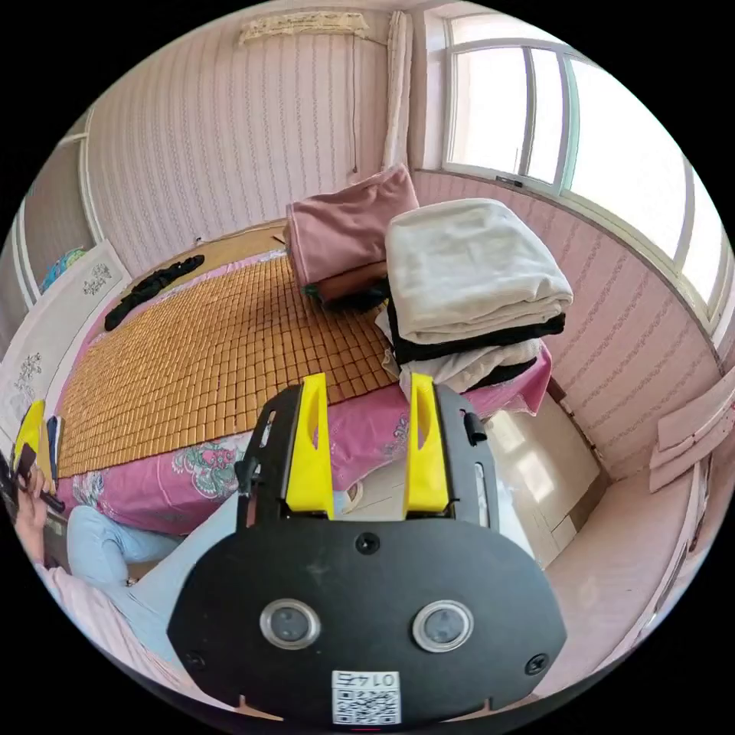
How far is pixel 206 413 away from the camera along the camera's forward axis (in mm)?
315

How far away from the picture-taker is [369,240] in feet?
1.18

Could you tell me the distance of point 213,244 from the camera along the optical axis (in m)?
1.04

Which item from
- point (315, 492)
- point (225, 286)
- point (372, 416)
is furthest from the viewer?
point (225, 286)

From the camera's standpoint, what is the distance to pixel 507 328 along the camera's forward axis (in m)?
0.23

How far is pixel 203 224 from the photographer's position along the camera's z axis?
1018 mm

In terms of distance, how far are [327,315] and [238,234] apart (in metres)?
1.25

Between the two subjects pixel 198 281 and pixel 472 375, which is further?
pixel 198 281

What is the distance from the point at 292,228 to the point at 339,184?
52.10 inches

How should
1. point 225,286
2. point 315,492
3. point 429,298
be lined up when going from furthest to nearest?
point 225,286
point 429,298
point 315,492

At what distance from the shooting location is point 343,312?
1.537 ft

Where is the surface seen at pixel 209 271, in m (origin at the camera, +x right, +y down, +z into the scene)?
(-0.705, -0.459, 0.733)

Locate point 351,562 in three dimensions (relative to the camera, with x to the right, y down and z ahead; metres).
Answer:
(-0.004, 0.044, 0.040)

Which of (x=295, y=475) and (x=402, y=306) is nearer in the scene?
(x=295, y=475)

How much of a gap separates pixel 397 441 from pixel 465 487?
10.28 inches

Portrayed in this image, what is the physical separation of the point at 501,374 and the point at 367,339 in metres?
0.25

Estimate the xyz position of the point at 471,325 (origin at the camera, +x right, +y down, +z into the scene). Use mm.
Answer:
(115, -56, 224)

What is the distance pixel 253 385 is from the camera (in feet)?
1.15

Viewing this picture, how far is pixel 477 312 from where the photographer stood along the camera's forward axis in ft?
0.67

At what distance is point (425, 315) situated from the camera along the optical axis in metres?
0.21

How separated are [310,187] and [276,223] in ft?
1.16

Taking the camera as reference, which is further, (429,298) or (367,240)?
(367,240)

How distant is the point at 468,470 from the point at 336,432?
0.26 m
